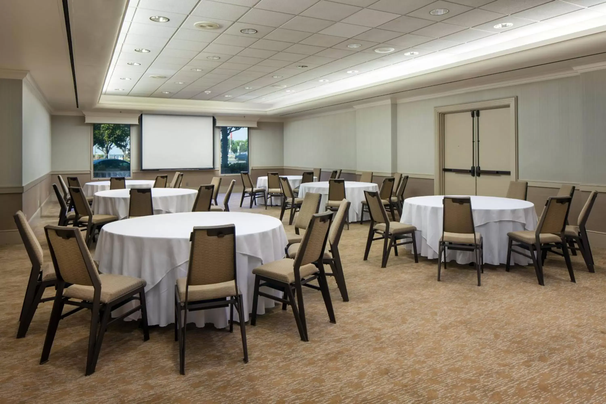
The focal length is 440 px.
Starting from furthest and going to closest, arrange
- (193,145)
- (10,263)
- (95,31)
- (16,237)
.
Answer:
(193,145) > (16,237) > (10,263) > (95,31)

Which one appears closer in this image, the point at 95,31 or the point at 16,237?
the point at 95,31

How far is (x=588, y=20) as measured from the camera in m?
5.83

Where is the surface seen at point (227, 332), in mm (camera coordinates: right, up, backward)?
(-577, -998, -3404)

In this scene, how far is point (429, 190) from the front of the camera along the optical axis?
10.2 m

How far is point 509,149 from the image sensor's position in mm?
8328

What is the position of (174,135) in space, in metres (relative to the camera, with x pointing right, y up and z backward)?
(-4.28, 2.20, -14.77)

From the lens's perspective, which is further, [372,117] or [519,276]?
[372,117]

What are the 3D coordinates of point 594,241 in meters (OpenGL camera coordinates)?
(4.35, -0.60, -6.64)

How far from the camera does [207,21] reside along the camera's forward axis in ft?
18.7

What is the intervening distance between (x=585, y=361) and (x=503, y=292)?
1516 mm

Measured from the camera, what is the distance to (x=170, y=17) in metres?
5.52

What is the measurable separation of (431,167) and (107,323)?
8.43 metres

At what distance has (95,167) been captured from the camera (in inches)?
563

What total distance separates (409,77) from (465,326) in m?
6.15

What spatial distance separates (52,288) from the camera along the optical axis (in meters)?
4.68

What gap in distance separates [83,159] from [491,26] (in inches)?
487

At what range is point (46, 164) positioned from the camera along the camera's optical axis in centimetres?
1164

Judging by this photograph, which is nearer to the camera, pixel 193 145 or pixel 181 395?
pixel 181 395

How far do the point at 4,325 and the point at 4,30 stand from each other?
10.4 ft

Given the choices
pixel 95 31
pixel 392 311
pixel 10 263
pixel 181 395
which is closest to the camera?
pixel 181 395

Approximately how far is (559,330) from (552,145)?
4974mm

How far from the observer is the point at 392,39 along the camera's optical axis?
21.7 feet
